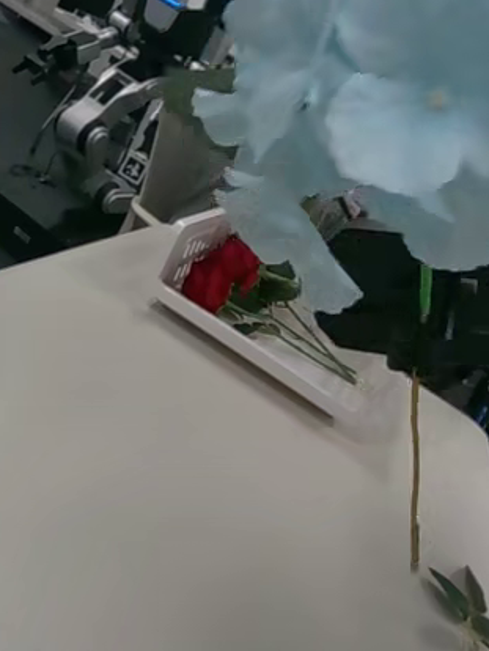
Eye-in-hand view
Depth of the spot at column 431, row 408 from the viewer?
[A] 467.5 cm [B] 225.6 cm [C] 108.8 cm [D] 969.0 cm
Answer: C
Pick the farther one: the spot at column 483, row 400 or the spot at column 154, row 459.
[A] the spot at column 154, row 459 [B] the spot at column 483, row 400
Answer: B
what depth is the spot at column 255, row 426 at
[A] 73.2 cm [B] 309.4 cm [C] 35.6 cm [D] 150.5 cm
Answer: A
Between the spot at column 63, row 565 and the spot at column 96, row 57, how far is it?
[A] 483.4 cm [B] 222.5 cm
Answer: B
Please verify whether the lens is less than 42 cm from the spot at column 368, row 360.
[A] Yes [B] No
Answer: B
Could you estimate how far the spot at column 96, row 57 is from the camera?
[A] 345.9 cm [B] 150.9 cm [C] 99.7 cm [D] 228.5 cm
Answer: D
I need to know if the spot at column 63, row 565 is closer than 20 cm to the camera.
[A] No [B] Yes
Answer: A
